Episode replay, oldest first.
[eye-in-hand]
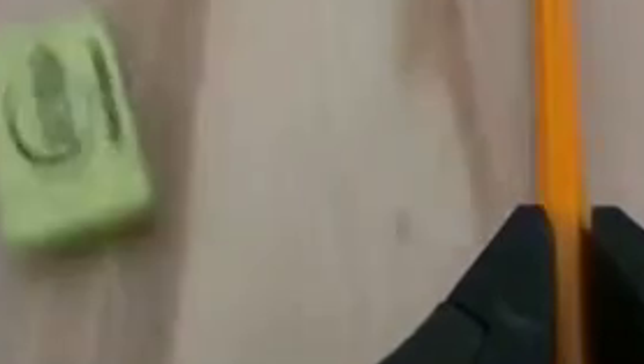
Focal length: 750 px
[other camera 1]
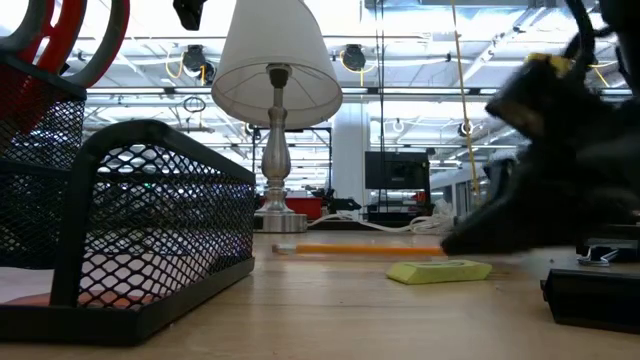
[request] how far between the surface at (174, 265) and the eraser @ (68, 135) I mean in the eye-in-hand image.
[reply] 2.8 cm
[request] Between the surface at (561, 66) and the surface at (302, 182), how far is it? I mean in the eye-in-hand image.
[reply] 4.9 cm
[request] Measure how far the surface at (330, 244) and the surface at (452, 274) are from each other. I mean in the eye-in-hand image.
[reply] 1.9 cm
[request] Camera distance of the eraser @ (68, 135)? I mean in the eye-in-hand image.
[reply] 12.8 cm
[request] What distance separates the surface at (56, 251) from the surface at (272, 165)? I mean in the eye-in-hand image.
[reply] 3.3 cm
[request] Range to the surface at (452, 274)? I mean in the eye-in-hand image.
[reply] 11.2 cm
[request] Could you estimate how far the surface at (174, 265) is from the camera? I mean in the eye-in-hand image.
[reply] 11.8 cm
